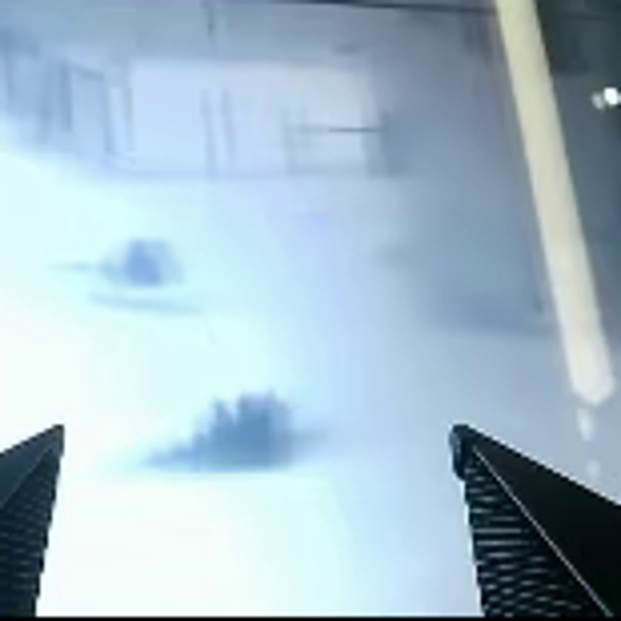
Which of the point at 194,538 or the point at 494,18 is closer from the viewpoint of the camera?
the point at 194,538

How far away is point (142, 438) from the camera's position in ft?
1.18

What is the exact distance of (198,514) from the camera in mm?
361

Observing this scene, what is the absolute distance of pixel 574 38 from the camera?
1.706 feet

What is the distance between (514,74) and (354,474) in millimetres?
227

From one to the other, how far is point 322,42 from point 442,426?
0.603ft

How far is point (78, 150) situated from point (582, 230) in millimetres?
251

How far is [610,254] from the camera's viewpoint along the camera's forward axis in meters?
0.49

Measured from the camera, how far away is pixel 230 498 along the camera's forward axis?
36.8 centimetres

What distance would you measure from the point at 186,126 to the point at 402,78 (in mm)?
116

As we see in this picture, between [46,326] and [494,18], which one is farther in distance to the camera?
[494,18]

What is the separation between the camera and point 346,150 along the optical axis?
43.6cm

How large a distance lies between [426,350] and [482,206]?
0.267ft

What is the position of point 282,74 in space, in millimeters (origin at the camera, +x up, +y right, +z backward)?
(107, -13, -432)

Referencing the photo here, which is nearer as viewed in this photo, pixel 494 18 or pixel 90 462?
pixel 90 462

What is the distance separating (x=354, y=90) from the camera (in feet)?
1.47

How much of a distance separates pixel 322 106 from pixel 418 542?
7.69 inches

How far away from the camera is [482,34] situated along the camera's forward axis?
491mm

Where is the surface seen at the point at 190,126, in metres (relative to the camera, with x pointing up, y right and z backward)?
(0.078, -0.051, -0.405)

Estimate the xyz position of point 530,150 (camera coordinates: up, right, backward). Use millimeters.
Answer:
(79, 108, -484)

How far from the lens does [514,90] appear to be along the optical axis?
49.0 cm
